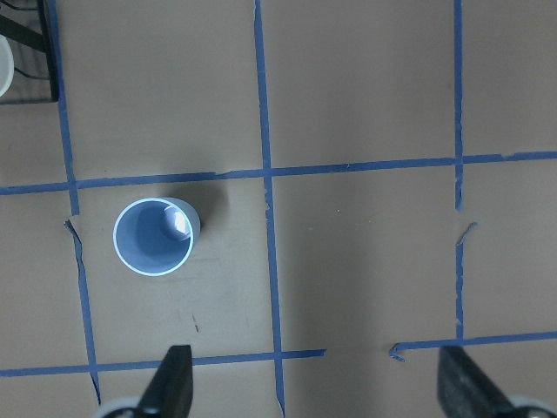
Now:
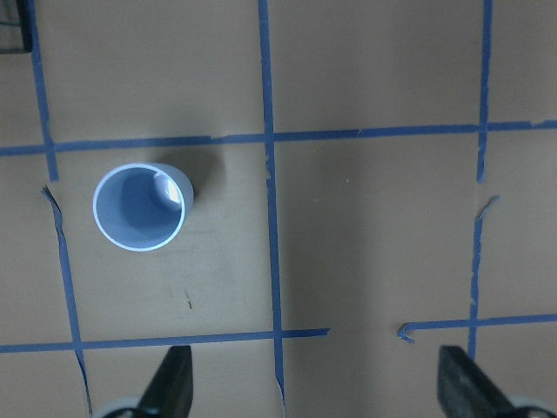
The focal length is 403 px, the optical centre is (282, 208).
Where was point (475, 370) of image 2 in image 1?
on the gripper
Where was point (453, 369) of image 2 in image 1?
on the gripper
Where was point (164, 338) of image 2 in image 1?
hidden
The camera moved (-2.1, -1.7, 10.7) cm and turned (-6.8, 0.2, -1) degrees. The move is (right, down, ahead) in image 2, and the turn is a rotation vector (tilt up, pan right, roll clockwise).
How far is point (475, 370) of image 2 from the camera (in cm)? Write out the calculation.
Same point in image 1: it moves with the camera, so can't triangulate
Depth ≈ 12.5 cm
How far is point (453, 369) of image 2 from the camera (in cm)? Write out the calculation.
Same point in image 1: it moves with the camera, so can't triangulate
Depth ≈ 13.2 cm
